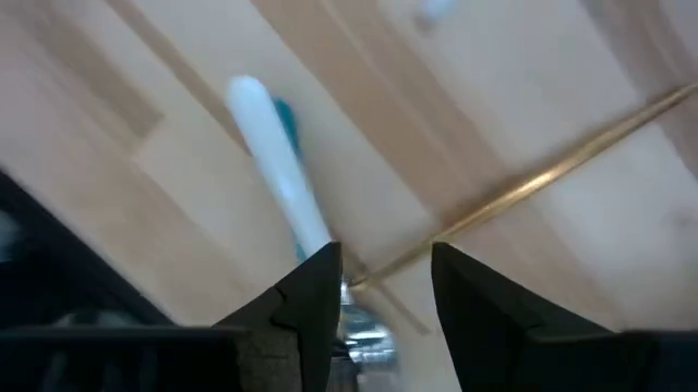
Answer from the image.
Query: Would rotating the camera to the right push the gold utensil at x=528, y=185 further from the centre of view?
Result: no
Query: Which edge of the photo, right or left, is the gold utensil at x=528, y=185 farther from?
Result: left
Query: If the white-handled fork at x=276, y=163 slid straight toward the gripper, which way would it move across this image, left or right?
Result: right
